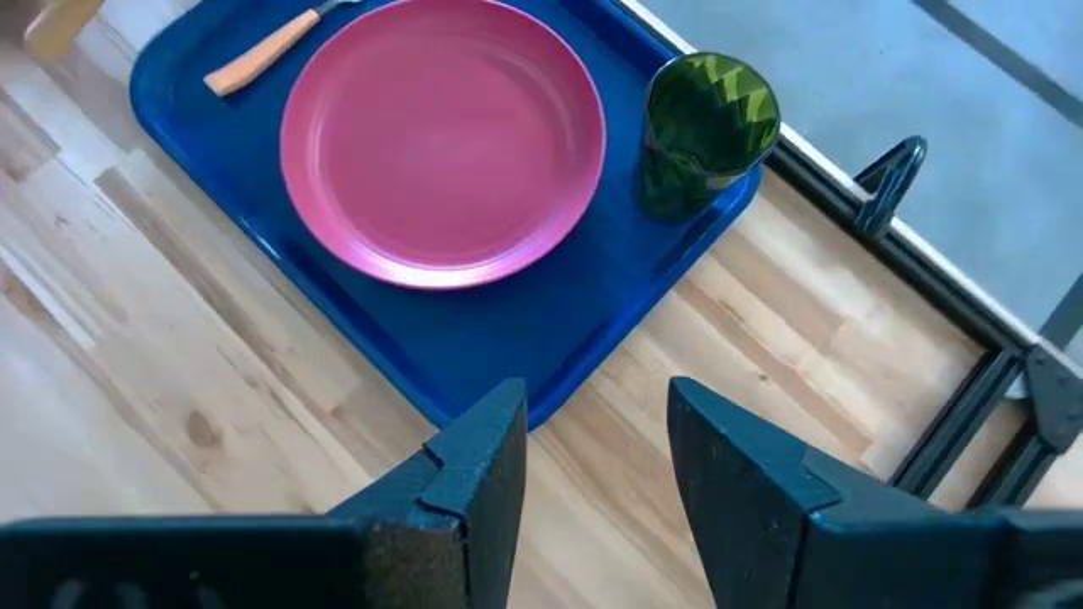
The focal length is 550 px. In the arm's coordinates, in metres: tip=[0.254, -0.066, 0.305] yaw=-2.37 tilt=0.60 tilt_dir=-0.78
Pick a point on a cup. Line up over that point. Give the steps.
Cup: pixel (713, 124)
Where the gripper would land: (569, 431)
Offset right in the image: about 0.102 m
Offset up in the image: about 0.216 m
Image right, in the arm's axes = (cos(yaw), sin(yaw)) = (cos(-2.37), sin(-2.37)) = (-0.717, -0.697)
Image up, in the arm's axes = (-sin(yaw), cos(yaw)) = (0.697, -0.717)
Move = offset right * image right + offset up * image up = 0.102 * (-0.717, -0.697) + 0.216 * (0.697, -0.717) = (0.077, -0.226) m
Goal = tip + move = (0.254, -0.066) + (0.077, -0.226) = (0.331, -0.292) m
Length of the move = sqrt(0.077^2 + (-0.226)^2) = 0.239 m
Lined up to begin with (within 0.02 m)? 0.239 >= 0.02, so no
